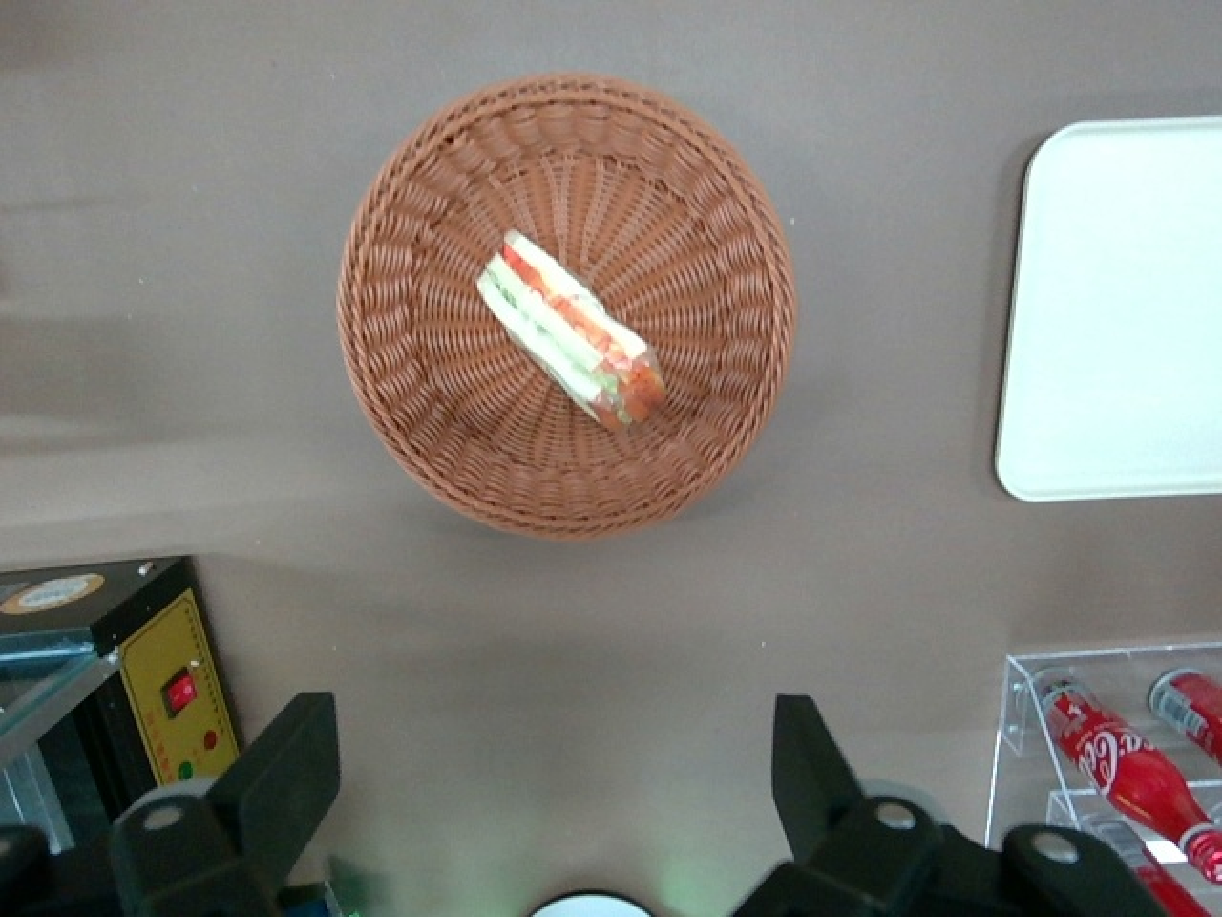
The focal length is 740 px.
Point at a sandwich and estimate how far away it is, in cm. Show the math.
Location: (568, 327)
Endpoints: (540, 364), (598, 301)
Size in pixels = sqrt((598 - 540)**2 + (364 - 301)**2) = 86 px
Actual size ~ 5.0 cm
Distance from the camera = focal length * actual size / size in pixels = 740 * 5.0 / 86 = 43.0 cm
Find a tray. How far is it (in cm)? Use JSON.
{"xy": [1117, 308], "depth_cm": 52.9}
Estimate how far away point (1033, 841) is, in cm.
9.7
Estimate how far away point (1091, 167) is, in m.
0.501
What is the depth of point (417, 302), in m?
0.511
